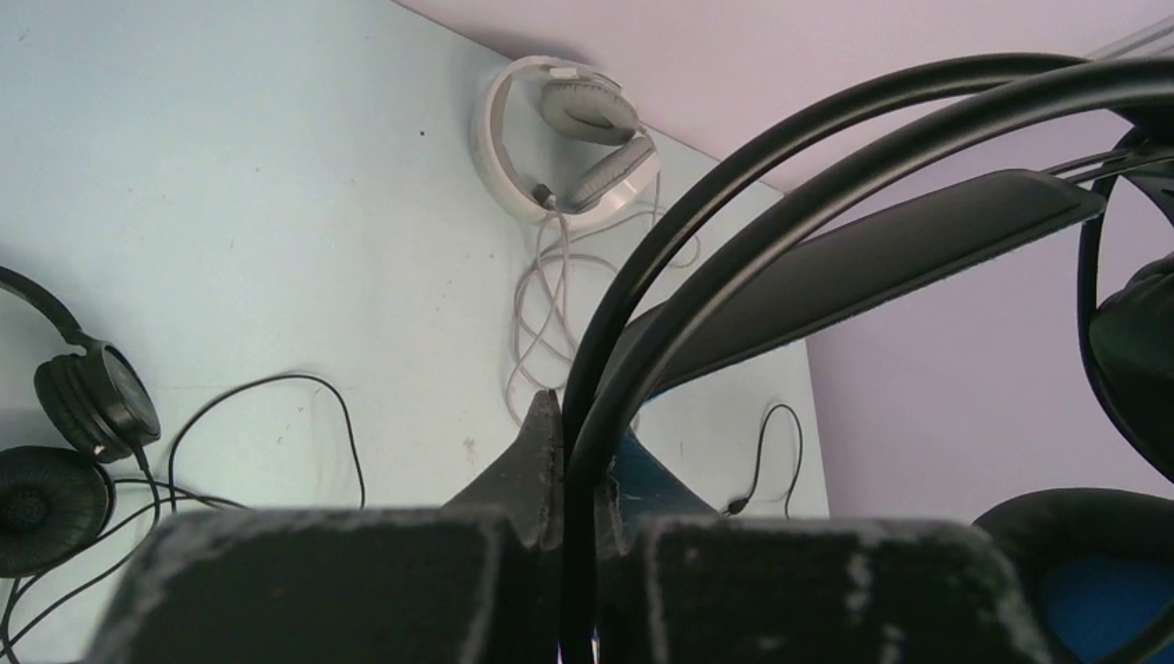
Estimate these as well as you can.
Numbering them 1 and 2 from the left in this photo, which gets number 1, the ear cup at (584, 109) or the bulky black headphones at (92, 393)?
the bulky black headphones
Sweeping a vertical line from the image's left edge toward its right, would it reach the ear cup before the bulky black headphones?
no
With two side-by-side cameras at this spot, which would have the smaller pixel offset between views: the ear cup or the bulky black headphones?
the ear cup
